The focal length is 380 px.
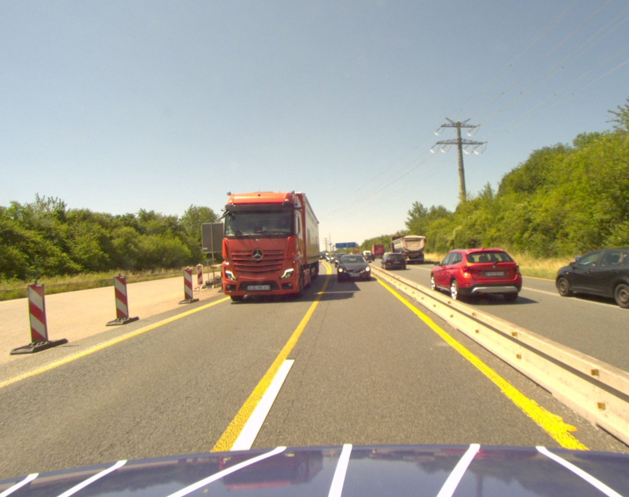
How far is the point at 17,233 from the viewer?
122 ft

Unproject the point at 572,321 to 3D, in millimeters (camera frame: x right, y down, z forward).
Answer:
(5661, 1599, 7680)

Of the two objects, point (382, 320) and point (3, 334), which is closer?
point (382, 320)

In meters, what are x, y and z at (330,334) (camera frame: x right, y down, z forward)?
(0.38, 1.76, 7.63)

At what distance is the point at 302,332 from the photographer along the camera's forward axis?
8014 mm

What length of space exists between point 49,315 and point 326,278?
14.1 meters

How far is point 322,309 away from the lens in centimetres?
1106

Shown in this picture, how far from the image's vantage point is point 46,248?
39000 mm

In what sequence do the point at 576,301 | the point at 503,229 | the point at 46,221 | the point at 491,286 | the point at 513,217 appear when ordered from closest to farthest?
the point at 491,286 < the point at 576,301 < the point at 513,217 < the point at 503,229 < the point at 46,221

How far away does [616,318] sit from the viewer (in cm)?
782

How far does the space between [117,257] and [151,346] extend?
4405 cm

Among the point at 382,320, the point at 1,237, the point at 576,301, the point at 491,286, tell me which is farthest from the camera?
the point at 1,237

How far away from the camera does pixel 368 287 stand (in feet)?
56.1

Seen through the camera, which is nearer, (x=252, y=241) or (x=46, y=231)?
(x=252, y=241)

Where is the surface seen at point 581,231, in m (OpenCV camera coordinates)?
(14.12, -0.91, 18.58)

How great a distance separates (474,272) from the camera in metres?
9.57

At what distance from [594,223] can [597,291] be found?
41.3ft

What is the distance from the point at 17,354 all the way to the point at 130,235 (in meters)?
45.9

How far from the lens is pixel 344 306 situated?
462 inches

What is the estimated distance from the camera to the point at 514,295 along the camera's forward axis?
25.1 feet

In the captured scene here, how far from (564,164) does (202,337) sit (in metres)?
31.3

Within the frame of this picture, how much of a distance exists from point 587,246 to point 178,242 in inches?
2206

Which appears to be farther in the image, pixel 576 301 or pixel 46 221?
pixel 46 221
